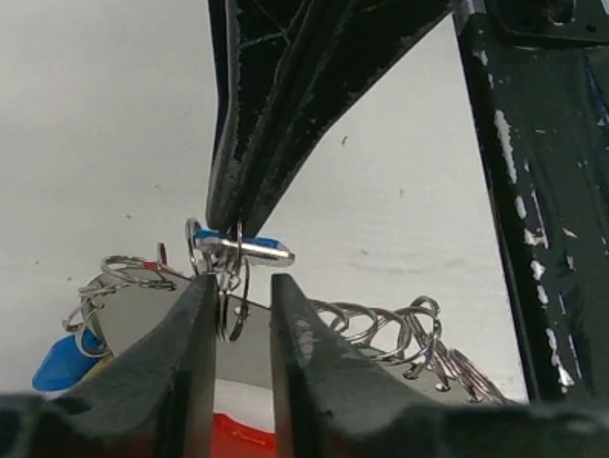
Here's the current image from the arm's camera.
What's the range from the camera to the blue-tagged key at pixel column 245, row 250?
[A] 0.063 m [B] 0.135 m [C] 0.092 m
[B] 0.135 m
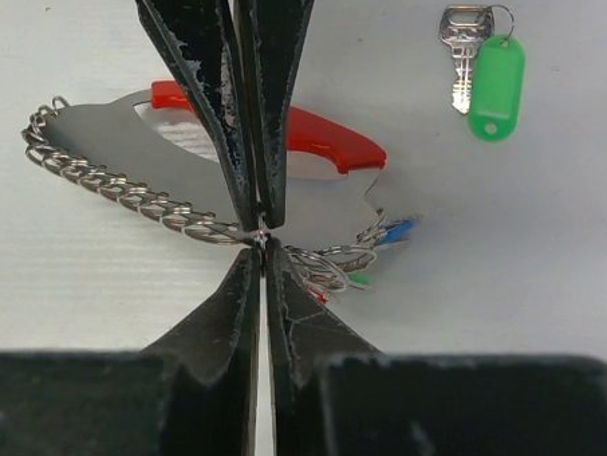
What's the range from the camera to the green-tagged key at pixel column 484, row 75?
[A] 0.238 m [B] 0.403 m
[A] 0.238 m
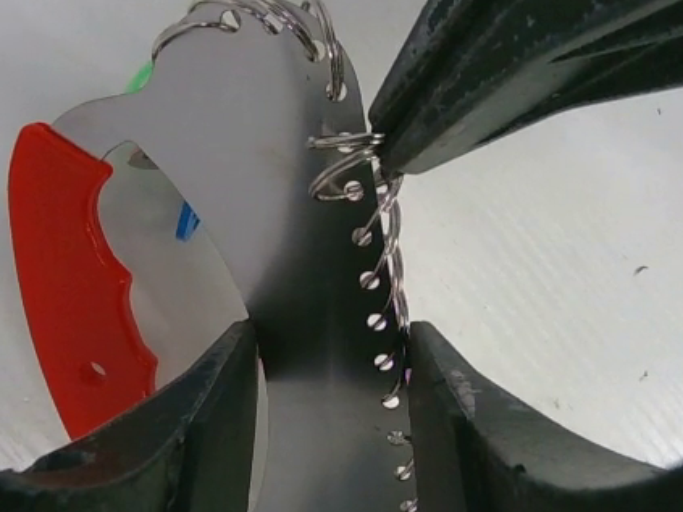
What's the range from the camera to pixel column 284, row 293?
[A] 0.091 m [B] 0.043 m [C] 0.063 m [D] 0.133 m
[D] 0.133 m
